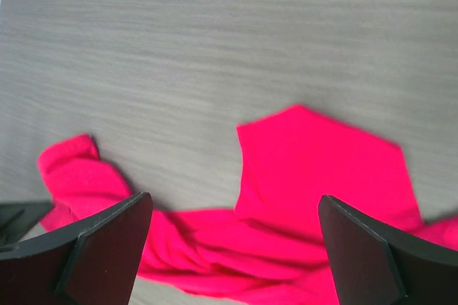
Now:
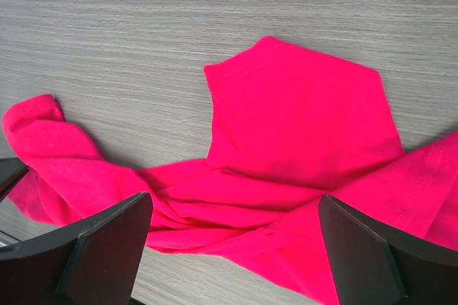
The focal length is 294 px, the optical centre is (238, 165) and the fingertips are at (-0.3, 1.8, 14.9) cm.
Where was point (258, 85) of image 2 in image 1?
[286, 147]
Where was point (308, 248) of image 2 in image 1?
out of view
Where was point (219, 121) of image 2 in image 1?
[247, 175]
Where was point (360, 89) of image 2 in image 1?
[383, 160]
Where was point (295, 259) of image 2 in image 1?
out of view
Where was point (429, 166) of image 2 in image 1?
[448, 241]
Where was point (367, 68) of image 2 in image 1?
[391, 142]
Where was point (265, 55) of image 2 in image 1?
[295, 121]
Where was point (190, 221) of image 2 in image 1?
[215, 268]
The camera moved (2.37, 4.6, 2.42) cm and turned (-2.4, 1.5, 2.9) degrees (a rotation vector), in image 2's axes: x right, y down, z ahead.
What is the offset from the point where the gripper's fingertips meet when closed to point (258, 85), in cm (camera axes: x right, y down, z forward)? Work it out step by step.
In image 1: (286, 147)
Lens distortion: small
With the camera's turn undone = (286, 147) rotated by (2.4, -1.5, -2.9) degrees = (277, 132)
Parallax in y = 132 - 85 = 47 px
Pixels from centre = 132 - 165 = -33 px
Depth = (focal length · move down - pixels from centre · move ahead) / parallax = (294 · 4.6 - (-33) · 2.42) / 47 = (1352.4 - (-79.86)) / 47 = 1432.26 / 47 = 30.5 cm
Right of the camera = (x - centre x) · depth / focal length = (258 - 238) · 30.5 / 294 = 2.1 cm
Down from the camera = (y - centre y) · depth / focal length = (85 - 165) · 30.5 / 294 = -8.3 cm
Offset = (right, down, depth) - fingertips = (2.1, -8.3, 30.5) - (-0.3, 1.8, 14.9) = (2.4, -10.1, 15.6) cm
Would closing now pinch that exact spot? no
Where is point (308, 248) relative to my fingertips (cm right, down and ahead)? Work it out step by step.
In image 1: out of view, so can't triangulate
Depth ≈ 27.0 cm
Right of the camera = (x - centre x) · depth / focal length = (308 - 238) · 27.0 / 294 = 6.4 cm
Down from the camera = (y - centre y) · depth / focal length = (248 - 165) · 27.0 / 294 = 7.6 cm
Offset = (right, down, depth) - fingertips = (6.4, 7.6, 27.0) - (-0.3, 1.8, 14.9) = (6.7, 5.8, 12.1) cm
Would closing now pinch that exact spot? no
